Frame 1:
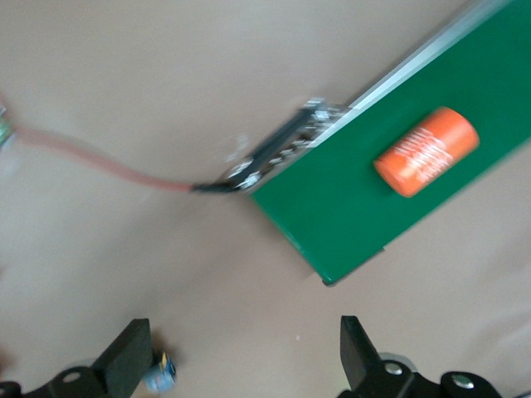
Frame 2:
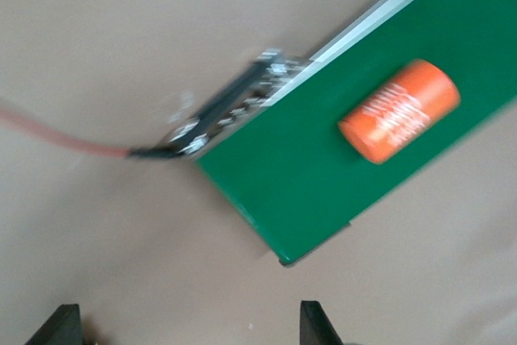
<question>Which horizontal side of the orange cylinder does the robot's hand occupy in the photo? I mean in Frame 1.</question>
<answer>left</answer>
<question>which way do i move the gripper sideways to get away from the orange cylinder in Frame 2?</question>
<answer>left</answer>
